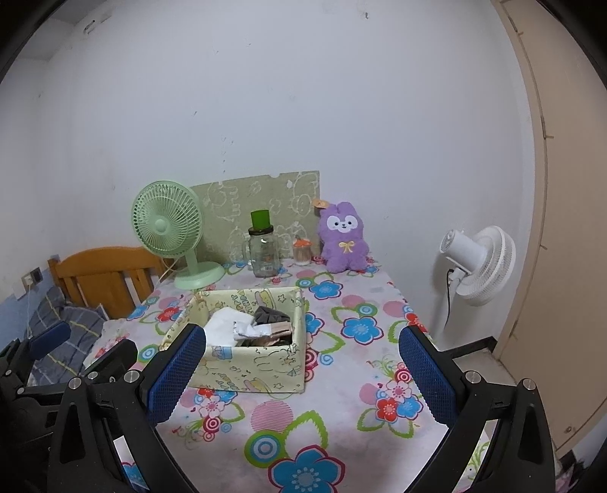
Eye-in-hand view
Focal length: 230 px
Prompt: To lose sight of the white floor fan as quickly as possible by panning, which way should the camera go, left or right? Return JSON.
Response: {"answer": "left"}

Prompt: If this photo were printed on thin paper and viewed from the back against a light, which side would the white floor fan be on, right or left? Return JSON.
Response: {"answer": "left"}

